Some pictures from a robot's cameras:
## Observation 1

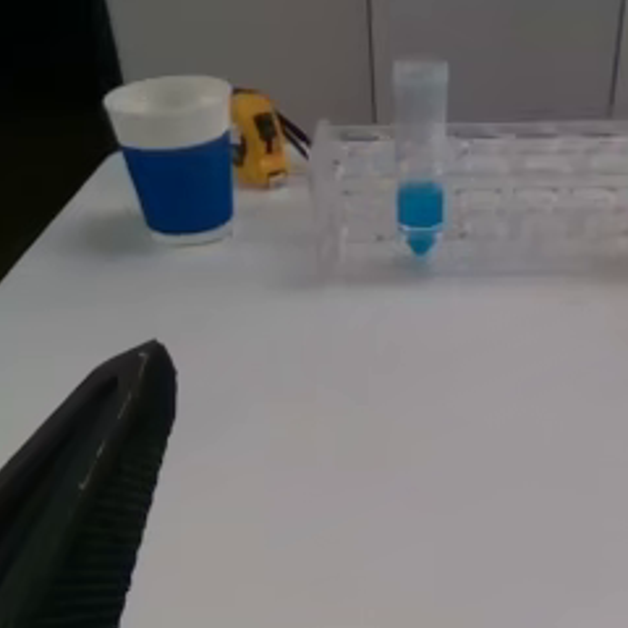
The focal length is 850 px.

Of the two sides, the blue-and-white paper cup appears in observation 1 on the left.
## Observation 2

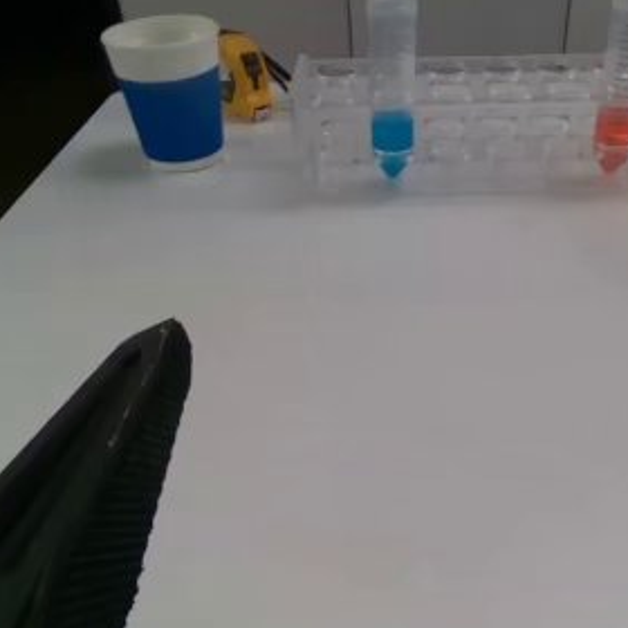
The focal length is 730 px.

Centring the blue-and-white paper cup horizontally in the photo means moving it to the right.
